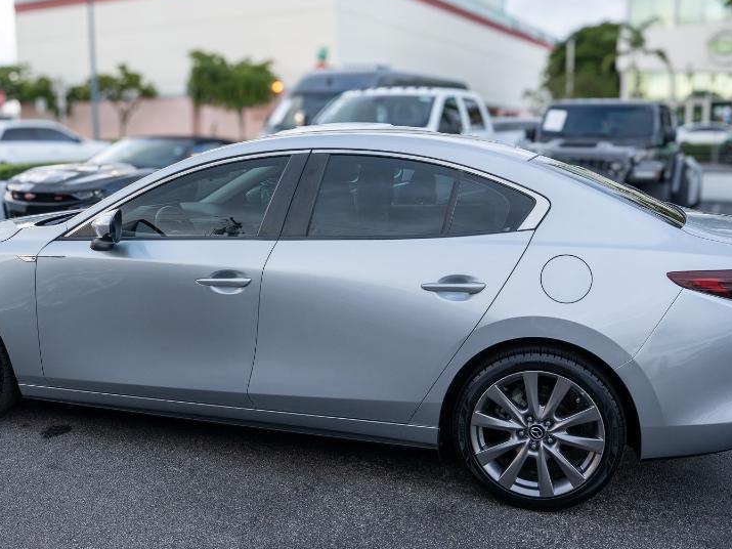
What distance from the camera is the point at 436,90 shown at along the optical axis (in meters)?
13.1

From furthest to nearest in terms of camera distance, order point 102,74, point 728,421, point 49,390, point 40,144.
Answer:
point 102,74, point 40,144, point 49,390, point 728,421

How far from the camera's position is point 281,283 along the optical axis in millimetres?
3959

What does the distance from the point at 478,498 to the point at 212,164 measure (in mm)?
1975

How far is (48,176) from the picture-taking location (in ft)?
31.8

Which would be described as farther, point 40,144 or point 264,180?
point 40,144

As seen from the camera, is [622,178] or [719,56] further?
[719,56]

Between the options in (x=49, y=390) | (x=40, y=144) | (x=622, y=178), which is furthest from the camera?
(x=40, y=144)

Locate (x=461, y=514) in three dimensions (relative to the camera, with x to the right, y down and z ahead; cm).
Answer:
(40, 102, 382)

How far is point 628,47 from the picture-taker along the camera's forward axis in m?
49.3

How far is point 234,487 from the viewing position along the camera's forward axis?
13.2ft

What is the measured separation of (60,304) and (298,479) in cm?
145

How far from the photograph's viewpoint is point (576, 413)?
12.3 feet

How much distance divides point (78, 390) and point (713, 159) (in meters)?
19.6

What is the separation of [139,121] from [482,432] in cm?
5971

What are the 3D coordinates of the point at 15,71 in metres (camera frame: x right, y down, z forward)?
(-23.71, -13.76, 59.74)

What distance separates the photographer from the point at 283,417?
4.09 meters

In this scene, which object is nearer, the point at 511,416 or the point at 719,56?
the point at 511,416

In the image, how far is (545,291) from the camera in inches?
144

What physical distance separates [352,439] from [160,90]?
5896 cm

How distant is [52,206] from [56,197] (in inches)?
4.3

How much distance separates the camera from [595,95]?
61.0 meters

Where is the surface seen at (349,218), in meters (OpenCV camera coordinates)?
(-0.07, -0.25, 4.03)
